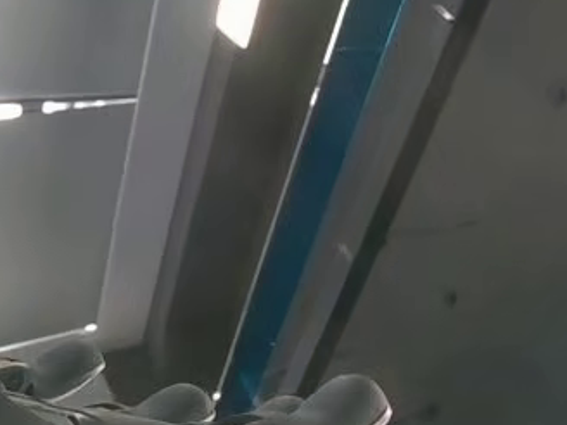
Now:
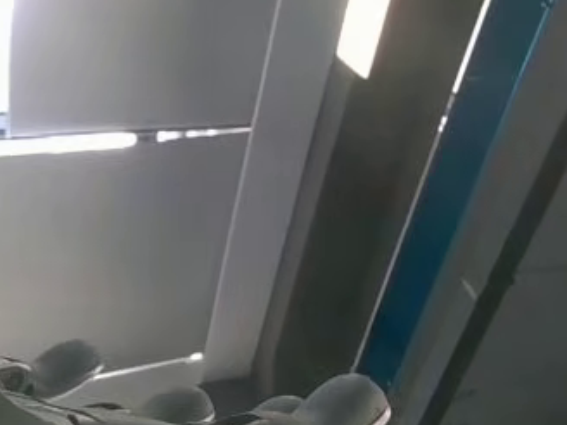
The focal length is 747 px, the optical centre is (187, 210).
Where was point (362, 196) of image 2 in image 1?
[246, 165]
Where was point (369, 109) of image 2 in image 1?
[248, 79]
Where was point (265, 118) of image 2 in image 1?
[150, 89]
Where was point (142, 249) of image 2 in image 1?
[30, 222]
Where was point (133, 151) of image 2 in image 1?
[19, 122]
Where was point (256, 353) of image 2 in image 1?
[148, 322]
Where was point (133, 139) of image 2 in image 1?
[19, 110]
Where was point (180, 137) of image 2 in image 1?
[68, 108]
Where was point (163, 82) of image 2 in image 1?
[46, 52]
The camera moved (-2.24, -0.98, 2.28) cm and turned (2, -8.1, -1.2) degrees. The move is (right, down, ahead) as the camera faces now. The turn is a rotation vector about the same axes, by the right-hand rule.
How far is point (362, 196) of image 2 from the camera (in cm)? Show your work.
Match in image 1: (246, 165)
Lens distortion: small
Without the rotation = (246, 165) rotated by (-2, 8.1, 1.2) degrees = (355, 193)
Parallax in x = 355 − 362 = -7 px, too small to triangulate
Depth ≈ 262.2 cm
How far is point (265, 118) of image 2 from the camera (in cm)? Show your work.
Match in image 1: (150, 89)
Lens distortion: small
Without the rotation = (150, 89) rotated by (-2, 8.1, 1.2) degrees = (258, 116)
Parallax in x = 258 − 265 = -7 px, too small to triangulate
Depth ≈ 249.5 cm
